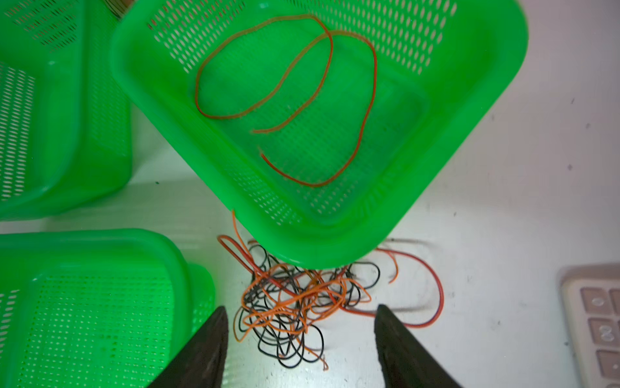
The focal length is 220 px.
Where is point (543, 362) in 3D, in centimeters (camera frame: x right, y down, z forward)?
(20.1, 13.5, 20.2)

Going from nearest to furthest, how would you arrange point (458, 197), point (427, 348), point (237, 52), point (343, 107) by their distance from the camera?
point (427, 348), point (458, 197), point (343, 107), point (237, 52)

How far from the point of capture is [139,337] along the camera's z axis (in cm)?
26.1

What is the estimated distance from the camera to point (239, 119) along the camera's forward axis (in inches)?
11.88

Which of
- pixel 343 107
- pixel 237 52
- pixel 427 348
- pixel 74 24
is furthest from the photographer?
pixel 74 24

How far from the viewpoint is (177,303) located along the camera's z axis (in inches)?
6.56

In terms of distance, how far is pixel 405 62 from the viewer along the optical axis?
260 mm

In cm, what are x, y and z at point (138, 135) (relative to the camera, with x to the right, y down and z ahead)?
(-27.7, -8.8, 33.4)

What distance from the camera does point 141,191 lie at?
0.31 meters

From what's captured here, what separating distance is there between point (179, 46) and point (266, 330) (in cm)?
36.9

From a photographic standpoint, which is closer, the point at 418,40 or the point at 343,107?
the point at 418,40

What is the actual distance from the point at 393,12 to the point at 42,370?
597mm

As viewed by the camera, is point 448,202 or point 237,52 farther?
point 237,52

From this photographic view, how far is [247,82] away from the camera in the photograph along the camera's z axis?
313 mm

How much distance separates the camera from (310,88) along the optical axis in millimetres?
294

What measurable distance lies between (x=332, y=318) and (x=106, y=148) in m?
0.34

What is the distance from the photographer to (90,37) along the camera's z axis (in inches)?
10.71

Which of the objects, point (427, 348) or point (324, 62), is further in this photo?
point (324, 62)

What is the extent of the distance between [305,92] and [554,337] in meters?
0.34

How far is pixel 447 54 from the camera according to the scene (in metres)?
0.22

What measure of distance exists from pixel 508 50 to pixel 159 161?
15.86 inches

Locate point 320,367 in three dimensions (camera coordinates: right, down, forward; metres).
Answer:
(0.010, 0.168, 0.227)

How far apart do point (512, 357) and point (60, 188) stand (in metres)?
0.48
